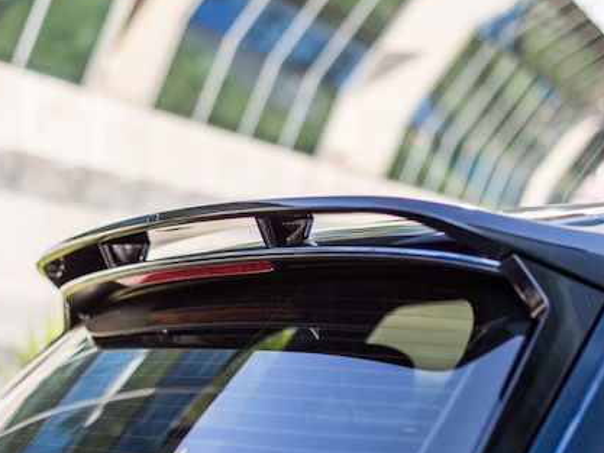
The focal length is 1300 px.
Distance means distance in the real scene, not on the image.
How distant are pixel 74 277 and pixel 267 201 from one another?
0.67 meters

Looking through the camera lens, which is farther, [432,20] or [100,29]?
[432,20]

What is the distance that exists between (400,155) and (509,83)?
699 centimetres

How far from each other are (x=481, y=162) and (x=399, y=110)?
9.83m

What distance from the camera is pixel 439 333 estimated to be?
192 centimetres

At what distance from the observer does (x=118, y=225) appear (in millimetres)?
2344

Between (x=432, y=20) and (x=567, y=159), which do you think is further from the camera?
(x=567, y=159)

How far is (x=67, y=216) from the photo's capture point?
781 inches

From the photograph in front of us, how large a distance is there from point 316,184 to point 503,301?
24.8m

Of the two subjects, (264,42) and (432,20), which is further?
(432,20)

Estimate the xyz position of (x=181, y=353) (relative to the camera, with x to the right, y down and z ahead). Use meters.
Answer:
(-0.21, 0.22, 2.24)

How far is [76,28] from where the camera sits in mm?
18744

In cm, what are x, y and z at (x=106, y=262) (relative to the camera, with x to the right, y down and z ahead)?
(-36, 7, 243)

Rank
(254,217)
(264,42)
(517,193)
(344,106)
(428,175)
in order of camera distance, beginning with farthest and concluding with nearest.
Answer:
(517,193)
(428,175)
(344,106)
(264,42)
(254,217)

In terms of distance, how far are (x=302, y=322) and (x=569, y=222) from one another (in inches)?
18.3

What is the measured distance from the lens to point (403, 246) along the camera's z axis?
1.99 m

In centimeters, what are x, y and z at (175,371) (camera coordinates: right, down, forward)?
(-21, 25, 221)

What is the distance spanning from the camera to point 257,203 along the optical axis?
2.04m

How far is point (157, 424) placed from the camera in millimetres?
2107

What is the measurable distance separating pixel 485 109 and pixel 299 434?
3580 centimetres

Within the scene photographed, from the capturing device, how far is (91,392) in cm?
236

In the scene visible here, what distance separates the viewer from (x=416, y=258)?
1.94m

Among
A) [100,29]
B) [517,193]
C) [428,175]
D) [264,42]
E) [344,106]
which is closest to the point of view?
[100,29]
